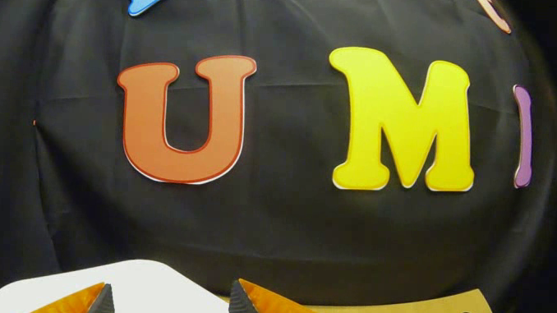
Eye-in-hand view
### Need to know how much deeper pixel (223, 115) is than pixel (76, 301). Use mm. Answer in JSON.
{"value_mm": 401}

### So how far away from us is pixel (161, 194) in this picture in mm? Answer in JSON.
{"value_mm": 480}

### For this image, determine the depth of pixel (373, 255). Use mm. Answer in JSON.
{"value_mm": 463}

### Tell me how far into the scene pixel (101, 237) sits, measured from the camera. Use mm. Answer in JSON.
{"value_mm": 488}

